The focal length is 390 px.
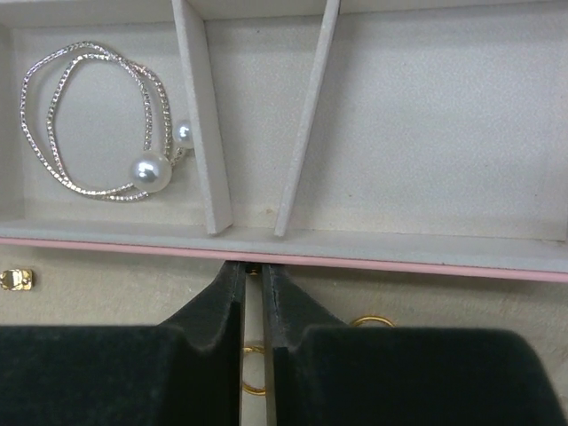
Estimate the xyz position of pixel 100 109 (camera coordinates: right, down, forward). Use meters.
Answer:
(-0.075, -0.042, 0.152)

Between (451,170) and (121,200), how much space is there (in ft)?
0.413

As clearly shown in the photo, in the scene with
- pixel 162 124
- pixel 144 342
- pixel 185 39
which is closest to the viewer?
pixel 144 342

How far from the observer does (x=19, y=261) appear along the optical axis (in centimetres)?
16.8

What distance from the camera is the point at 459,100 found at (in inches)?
5.31

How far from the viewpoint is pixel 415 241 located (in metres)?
0.131

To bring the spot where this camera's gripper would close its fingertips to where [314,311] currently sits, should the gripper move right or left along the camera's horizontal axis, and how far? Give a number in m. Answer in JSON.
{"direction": "right", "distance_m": 0.019}

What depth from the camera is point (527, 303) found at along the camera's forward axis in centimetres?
14.4

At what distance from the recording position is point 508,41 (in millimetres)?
131

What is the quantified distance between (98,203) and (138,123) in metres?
0.038

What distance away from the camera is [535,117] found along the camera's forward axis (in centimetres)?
13.2

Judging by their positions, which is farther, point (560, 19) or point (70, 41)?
point (70, 41)

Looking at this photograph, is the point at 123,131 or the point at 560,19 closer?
the point at 560,19

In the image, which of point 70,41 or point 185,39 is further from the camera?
point 70,41

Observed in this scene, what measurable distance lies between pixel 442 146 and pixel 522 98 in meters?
0.028

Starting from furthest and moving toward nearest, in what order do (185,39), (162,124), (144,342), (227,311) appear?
(162,124), (185,39), (227,311), (144,342)

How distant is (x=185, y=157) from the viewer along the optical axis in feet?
0.492

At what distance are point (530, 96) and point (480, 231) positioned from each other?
1.84 inches

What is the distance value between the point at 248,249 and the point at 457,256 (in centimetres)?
6.4

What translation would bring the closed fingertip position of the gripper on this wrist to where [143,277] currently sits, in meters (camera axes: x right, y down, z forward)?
(-0.048, 0.010, 0.012)

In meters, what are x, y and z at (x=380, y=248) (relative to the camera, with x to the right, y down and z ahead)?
(0.030, 0.011, 0.122)

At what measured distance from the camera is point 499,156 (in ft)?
0.443

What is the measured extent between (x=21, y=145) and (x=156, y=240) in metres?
0.084

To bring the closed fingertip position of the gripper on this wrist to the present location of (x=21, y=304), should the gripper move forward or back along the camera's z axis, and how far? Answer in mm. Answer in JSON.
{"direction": "forward", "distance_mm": 20}

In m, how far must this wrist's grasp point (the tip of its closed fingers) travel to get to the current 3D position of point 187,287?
0.033

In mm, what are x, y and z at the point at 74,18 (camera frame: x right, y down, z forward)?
(-81, -75, 144)

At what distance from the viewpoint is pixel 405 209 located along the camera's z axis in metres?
0.141
